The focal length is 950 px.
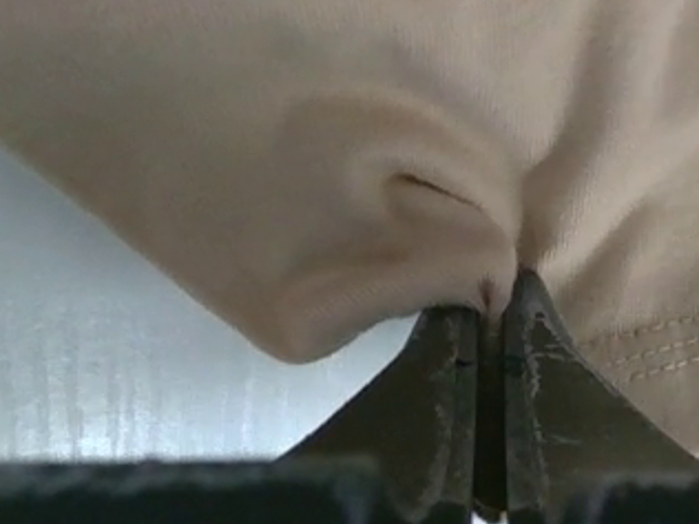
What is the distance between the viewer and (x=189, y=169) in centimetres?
12.7

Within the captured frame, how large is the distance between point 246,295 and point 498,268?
0.035 metres

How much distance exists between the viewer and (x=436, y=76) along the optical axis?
127 millimetres

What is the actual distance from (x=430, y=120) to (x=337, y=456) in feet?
0.197

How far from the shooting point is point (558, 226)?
14.4 centimetres

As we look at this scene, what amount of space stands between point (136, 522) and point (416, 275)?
98mm

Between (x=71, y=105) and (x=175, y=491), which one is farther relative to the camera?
(x=71, y=105)

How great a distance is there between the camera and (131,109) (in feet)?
0.400

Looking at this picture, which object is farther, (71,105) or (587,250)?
(587,250)

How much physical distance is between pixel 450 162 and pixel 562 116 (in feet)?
0.066

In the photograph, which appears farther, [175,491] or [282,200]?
[282,200]

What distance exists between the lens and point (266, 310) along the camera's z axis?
13.6 centimetres

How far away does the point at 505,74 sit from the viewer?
130 millimetres

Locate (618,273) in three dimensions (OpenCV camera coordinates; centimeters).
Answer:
(4.5, 0.2, 15.3)

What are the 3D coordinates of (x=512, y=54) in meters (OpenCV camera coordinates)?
(0.023, -0.029, 0.129)

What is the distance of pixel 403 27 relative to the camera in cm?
12.3

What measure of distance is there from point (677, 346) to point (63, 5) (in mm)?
112

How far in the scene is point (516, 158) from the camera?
13.8 centimetres

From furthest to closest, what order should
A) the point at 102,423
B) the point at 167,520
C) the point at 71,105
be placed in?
the point at 102,423
the point at 71,105
the point at 167,520

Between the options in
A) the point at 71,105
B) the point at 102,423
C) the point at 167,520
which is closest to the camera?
the point at 167,520

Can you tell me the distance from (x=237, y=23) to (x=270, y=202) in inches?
0.96

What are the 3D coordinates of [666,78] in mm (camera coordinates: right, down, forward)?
(49, -28, 139)

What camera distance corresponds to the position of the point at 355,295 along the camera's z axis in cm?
13.3
